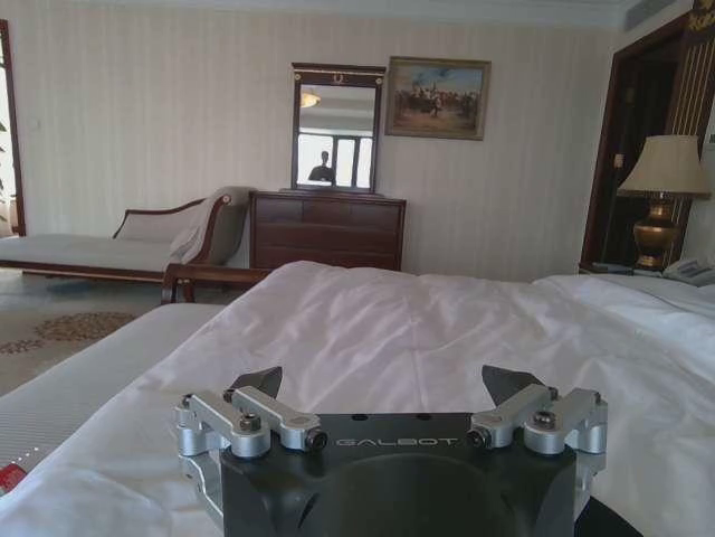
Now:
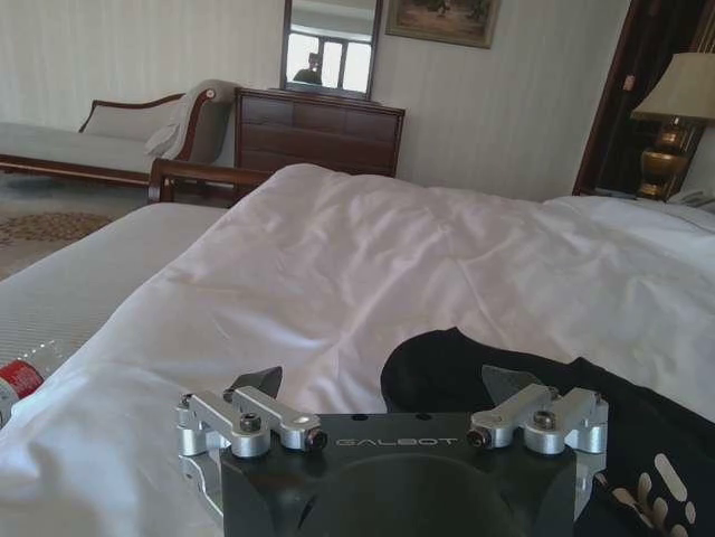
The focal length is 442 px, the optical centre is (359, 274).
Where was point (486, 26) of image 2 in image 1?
[477, 121]
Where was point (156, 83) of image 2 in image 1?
[182, 191]
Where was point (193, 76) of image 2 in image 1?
[214, 182]
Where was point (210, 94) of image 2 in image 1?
[226, 199]
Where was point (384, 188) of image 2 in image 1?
[370, 281]
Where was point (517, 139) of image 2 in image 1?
[518, 218]
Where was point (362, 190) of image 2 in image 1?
[349, 285]
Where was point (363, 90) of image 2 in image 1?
[367, 184]
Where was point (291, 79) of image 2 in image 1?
[303, 179]
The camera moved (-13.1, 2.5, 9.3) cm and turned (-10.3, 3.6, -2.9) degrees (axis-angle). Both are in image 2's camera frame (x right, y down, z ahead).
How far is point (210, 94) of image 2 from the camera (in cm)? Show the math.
Same point in image 1: (226, 199)
Lens distortion: small
Without the rotation = (226, 199) rotated by (10.3, -3.6, 2.9) degrees = (194, 103)
Parallax in x = 194 - 210 = -16 px
Pixels from centre = 194 - 359 = -165 px
Depth = (focal length × move right - pixels from centre × move ahead) / parallax = (442 × (-13.1) - (-165) × 9.3) / (-16) = (-5790.2 - (-1534.5)) / (-16) = -4255.7 / (-16) = 266.0 cm
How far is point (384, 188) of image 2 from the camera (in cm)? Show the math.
Same point in image 1: (370, 281)
Lens distortion: small
Without the rotation = (370, 281) rotated by (10.3, -3.6, 2.9) degrees = (344, 201)
Parallax in x = 344 - 384 = -40 px
Pixels from centre = 344 - 359 = -15 px
Depth = (focal length × move right - pixels from centre × move ahead) / parallax = (442 × (-13.1) - (-15) × 9.3) / (-40) = (-5790.2 - (-139.5)) / (-40) = -5650.7 / (-40) = 141.3 cm
